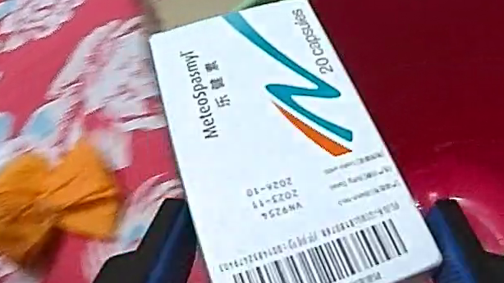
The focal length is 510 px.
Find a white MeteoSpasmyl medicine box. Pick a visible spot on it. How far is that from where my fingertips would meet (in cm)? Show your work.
Where the fingertips would meet: pixel (312, 221), depth ~ 12.9 cm
White MeteoSpasmyl medicine box: pixel (308, 221), depth ~ 10.6 cm
Forward = object depth - fingertip depth = 10.6 - 12.9 = -2.3 cm
Right of the fingertips ~ -0.1 cm
Down from the fingertips ~ -0.6 cm
Total distance = sqrt(forward**2 + right**2 + down**2) = sqrt((-2.3)**2 + (-0.1)**2 + (-0.6)**2) = 2.4 cm
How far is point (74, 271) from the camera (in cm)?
18.6
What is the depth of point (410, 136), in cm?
41.8
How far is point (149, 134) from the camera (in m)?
0.233
